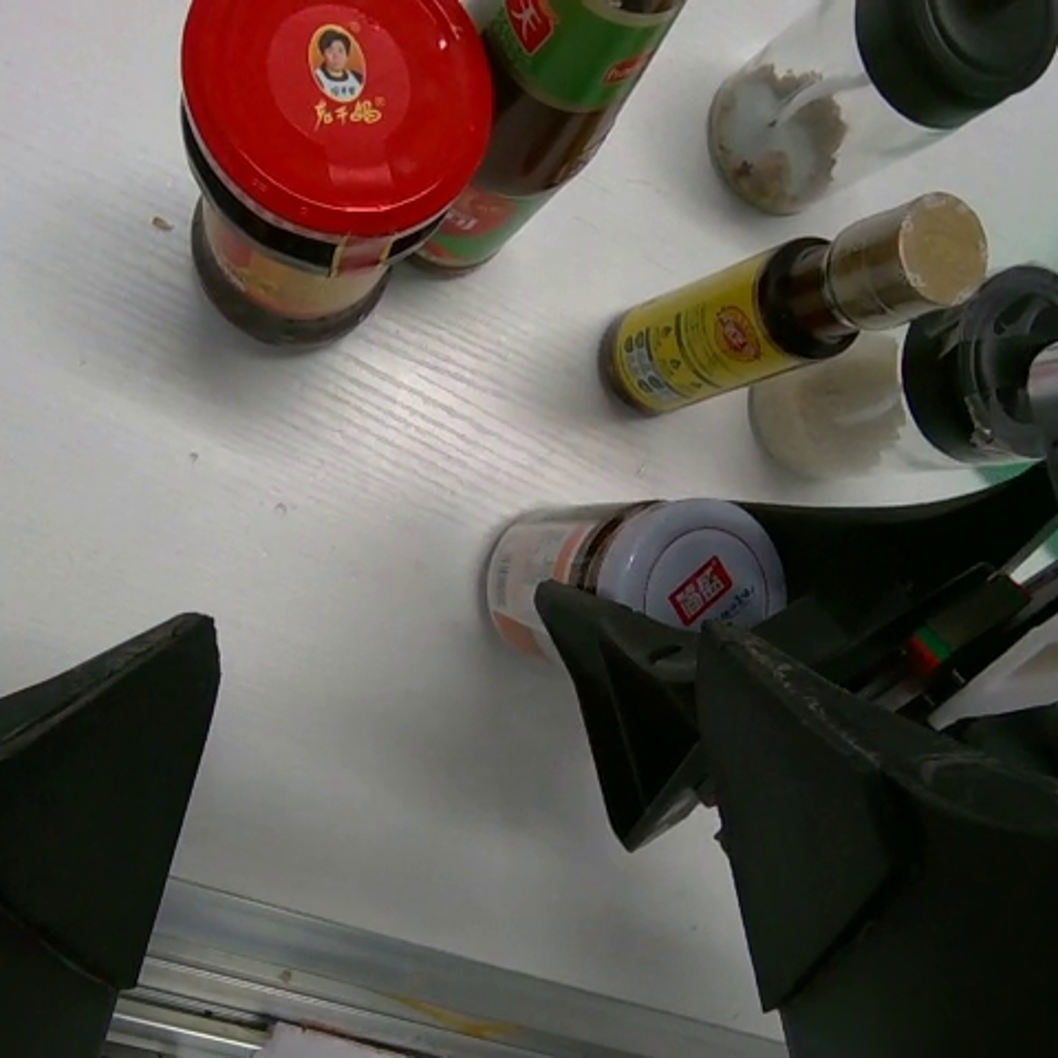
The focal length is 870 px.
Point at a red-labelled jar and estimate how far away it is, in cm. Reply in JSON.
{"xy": [336, 120], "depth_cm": 18.0}
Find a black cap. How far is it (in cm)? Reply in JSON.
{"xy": [944, 60], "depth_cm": 26.2}
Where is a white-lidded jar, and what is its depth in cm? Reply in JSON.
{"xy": [688, 563], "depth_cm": 24.7}
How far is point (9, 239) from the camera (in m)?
0.281
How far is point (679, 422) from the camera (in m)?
0.356
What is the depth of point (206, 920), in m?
0.302
